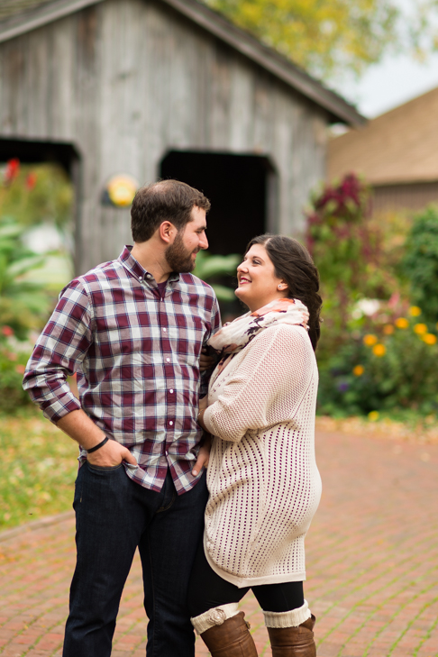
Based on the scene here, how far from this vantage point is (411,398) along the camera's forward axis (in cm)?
1137

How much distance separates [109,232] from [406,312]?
13.2 ft

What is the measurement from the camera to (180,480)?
10.7 ft

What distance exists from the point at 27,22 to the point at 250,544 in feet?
32.8

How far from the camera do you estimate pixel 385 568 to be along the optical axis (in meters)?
5.85

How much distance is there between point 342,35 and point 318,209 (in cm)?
1474

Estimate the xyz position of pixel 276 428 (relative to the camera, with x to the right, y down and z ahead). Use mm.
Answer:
(195, 342, 3317)

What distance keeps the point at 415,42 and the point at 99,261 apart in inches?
787

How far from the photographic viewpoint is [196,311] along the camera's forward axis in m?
3.39

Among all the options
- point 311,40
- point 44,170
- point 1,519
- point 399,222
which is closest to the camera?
point 1,519

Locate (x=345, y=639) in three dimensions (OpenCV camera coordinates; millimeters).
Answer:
(616, 1511, 4688)

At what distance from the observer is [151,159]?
13.3m

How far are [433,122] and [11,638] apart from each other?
27377mm

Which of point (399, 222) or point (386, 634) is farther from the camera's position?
point (399, 222)

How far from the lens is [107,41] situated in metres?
12.9

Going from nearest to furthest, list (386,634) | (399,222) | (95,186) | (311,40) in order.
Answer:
(386,634) < (95,186) < (399,222) < (311,40)

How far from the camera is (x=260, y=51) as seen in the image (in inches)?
529

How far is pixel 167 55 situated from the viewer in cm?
1330

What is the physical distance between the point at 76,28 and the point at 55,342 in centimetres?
1043

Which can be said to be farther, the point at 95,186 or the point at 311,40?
the point at 311,40

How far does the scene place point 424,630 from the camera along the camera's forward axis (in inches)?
190

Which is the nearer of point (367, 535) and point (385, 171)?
point (367, 535)

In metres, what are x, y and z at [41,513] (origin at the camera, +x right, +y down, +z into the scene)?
(-1.23, 1.28, 6.71)
